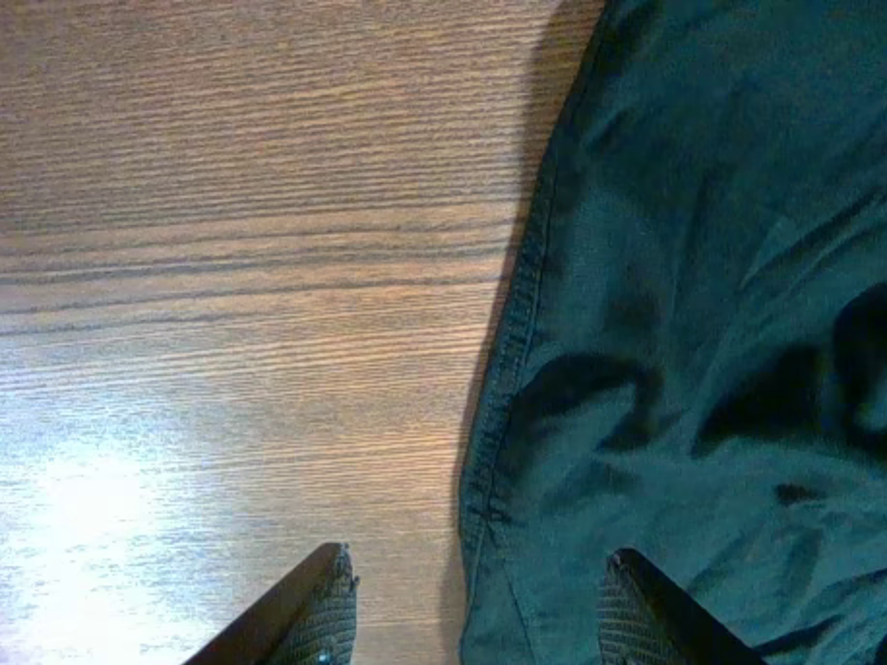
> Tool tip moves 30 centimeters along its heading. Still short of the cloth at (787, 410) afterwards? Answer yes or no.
no
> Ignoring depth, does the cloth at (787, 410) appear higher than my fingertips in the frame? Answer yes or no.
yes
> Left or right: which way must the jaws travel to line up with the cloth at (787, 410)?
right
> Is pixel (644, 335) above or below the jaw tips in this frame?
above
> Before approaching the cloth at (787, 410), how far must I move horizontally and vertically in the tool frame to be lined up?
11.0 centimeters right, 4.1 centimeters down
